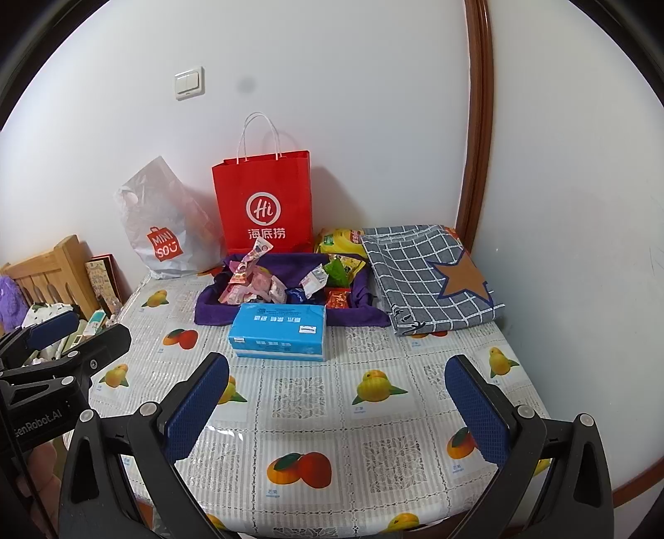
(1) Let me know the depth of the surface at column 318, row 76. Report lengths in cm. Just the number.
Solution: 49
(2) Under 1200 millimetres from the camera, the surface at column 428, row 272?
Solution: Yes
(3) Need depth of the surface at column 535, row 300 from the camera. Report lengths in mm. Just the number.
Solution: 467
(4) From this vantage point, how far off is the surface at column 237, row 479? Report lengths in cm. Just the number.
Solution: 24
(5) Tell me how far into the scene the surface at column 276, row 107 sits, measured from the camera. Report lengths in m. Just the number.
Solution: 0.53
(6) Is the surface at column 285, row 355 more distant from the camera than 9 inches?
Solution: Yes
